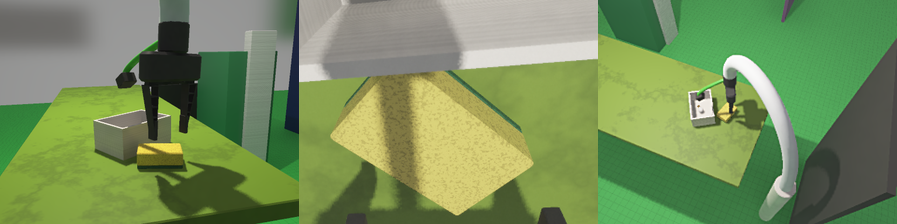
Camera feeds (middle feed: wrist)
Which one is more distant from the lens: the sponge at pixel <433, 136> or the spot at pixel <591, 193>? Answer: The spot at pixel <591, 193>, by depth.
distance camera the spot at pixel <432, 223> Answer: The depth is 23.1 cm.
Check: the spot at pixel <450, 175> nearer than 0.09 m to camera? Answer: No.
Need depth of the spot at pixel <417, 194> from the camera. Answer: 21.3 cm from the camera.
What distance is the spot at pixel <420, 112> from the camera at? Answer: The depth is 13.5 cm.
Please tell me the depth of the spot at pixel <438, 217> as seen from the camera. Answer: It's about 22.7 cm away.
